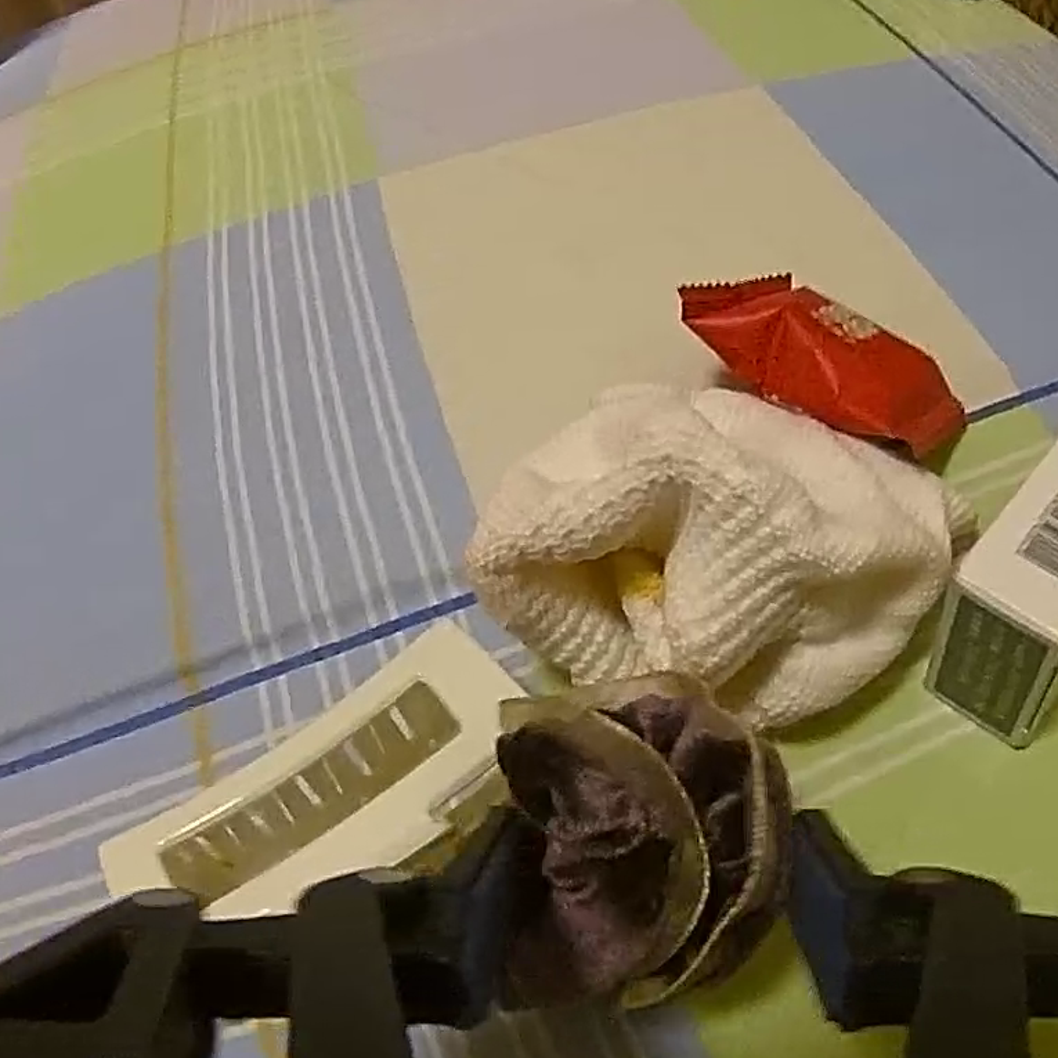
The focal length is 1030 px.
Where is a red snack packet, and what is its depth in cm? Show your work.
Position in the image: (822, 368)
Edge pixels: (680, 287), (960, 435)
Size in pixels = sqrt((960 - 680)^2 + (435 - 287)^2) = 317 px
True size: about 7.6 cm
Distance from the camera = focal length * true size / size in pixels = 1030 * 7.6 / 317 = 24.7 cm
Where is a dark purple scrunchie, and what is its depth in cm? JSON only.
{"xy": [634, 820], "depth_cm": 13.7}
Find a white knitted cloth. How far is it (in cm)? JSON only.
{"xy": [730, 563], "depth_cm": 17.3}
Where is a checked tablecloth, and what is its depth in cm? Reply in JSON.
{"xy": [244, 396], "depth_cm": 25.9}
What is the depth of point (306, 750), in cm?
17.4
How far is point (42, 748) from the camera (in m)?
0.200
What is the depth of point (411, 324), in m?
0.274
